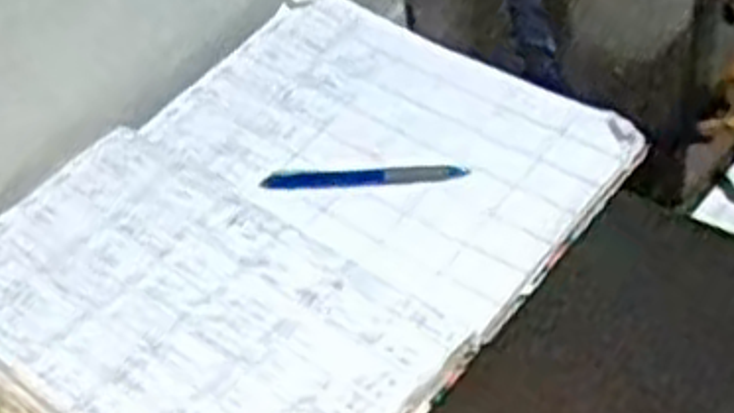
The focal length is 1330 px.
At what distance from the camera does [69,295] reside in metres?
0.840

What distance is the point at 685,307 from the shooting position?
32.07 inches

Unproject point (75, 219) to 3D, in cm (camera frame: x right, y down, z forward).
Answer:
(-19.5, 0.9, 88.8)

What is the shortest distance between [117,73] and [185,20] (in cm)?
6.9

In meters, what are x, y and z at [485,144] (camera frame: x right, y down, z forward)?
(0.082, -0.043, 0.919)

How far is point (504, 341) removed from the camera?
32.28 inches

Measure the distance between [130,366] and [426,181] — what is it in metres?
0.237

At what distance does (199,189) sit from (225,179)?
0.022m

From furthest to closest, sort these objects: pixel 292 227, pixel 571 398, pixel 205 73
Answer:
pixel 205 73 → pixel 292 227 → pixel 571 398

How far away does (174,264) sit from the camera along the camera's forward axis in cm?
85.3

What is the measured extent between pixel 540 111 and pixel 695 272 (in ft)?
0.567

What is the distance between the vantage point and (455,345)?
0.806 metres

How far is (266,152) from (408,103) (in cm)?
10.9

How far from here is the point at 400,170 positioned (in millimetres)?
912

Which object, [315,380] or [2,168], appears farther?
[2,168]

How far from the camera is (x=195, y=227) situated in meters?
0.871

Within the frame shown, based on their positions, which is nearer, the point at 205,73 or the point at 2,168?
the point at 2,168

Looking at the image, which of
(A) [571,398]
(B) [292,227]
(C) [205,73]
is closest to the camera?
(A) [571,398]

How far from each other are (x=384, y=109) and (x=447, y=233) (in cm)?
12.9

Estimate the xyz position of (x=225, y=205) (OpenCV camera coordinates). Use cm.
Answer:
(-9.5, -0.1, 88.9)

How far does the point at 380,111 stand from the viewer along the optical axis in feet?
3.135

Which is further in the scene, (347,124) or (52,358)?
(347,124)

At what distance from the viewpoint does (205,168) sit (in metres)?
0.925
